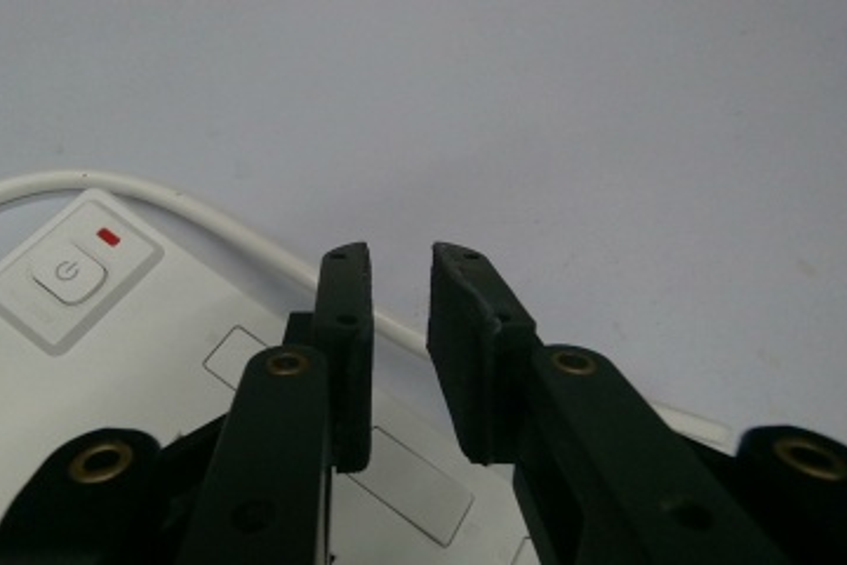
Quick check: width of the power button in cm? 1.2
